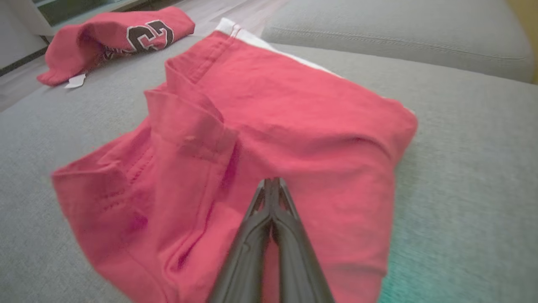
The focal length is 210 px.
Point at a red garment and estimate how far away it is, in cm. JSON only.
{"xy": [127, 33], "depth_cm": 30.2}
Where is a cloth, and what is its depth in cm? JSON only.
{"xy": [257, 117], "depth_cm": 11.1}
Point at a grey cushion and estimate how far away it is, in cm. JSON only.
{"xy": [460, 34], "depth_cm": 35.0}
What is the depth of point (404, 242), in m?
0.111
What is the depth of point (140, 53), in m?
0.339
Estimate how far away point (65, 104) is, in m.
0.258
